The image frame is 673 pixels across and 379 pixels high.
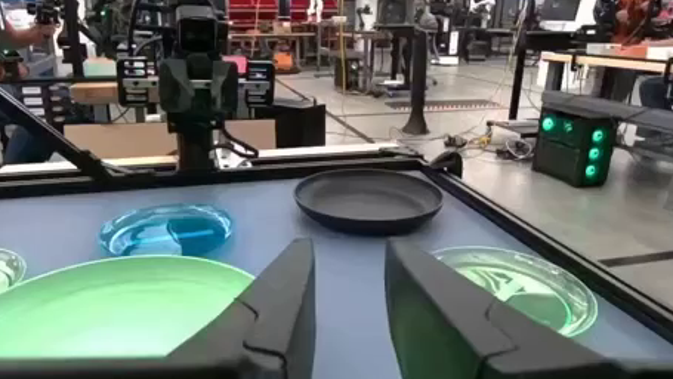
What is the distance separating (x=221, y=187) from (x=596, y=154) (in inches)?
116.97

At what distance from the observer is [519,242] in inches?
21.89

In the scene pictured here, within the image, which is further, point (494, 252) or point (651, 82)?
point (651, 82)

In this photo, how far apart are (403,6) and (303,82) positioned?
123.6 centimetres

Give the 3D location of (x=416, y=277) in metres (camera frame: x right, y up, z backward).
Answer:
(0.014, -0.016, -0.087)

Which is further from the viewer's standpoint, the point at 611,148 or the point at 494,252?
the point at 611,148

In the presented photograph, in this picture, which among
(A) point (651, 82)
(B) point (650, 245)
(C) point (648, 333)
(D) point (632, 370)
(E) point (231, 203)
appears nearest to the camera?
(D) point (632, 370)

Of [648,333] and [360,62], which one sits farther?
[360,62]

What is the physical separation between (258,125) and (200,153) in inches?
46.49

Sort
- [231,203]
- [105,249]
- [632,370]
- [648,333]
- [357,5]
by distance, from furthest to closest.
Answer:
1. [357,5]
2. [231,203]
3. [105,249]
4. [648,333]
5. [632,370]

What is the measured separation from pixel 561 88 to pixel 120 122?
292.6 centimetres

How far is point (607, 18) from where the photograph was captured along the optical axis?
3.249 meters

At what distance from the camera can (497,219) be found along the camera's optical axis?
60.2 centimetres

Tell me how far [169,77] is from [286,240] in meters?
0.224

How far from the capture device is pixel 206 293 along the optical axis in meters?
0.402

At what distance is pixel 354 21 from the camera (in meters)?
4.874

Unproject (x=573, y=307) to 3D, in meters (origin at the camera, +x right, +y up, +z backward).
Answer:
(0.202, -0.101, -0.425)

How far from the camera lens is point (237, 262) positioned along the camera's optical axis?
490mm

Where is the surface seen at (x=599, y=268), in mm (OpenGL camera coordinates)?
(249, -75, -474)

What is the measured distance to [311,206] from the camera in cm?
61.3

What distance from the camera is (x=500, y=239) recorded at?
0.563 metres

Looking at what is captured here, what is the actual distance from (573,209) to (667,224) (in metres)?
0.440

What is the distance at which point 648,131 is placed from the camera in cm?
329.5
